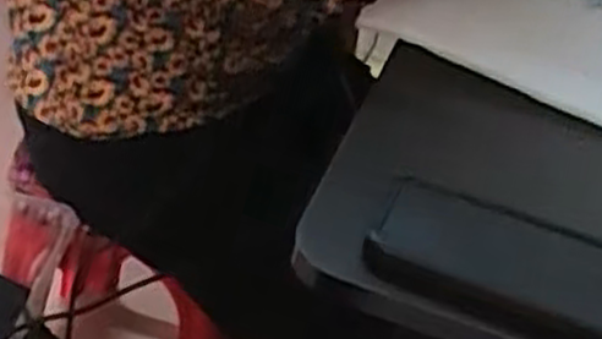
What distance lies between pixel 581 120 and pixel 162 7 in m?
0.395

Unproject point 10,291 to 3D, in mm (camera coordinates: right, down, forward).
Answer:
(-277, 117, 913)

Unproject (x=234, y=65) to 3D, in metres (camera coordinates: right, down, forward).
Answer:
(-0.064, -0.100, 0.935)

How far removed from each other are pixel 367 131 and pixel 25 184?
0.516 metres

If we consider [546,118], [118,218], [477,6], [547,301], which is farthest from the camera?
[118,218]

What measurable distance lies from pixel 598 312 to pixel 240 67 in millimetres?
525

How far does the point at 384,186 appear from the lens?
0.532 metres

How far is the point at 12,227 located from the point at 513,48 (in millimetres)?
593

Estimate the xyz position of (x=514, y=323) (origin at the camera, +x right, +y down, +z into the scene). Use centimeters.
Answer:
(10.3, 7.5, 47.7)

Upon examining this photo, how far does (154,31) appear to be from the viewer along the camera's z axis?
873mm

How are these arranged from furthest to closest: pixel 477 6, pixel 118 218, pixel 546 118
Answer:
pixel 118 218 → pixel 477 6 → pixel 546 118

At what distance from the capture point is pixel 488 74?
67.5cm

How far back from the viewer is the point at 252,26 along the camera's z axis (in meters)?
0.935

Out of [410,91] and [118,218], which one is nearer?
[410,91]

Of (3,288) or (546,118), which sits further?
(3,288)

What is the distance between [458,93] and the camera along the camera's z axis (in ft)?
2.213

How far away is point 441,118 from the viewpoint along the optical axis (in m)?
0.666

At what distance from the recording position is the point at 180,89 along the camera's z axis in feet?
2.947

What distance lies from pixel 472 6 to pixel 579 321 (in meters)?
0.327

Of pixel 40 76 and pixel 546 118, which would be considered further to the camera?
pixel 40 76

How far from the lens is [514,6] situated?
2.511 ft

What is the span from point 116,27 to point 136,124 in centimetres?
9.1

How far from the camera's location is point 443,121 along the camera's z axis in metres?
0.665
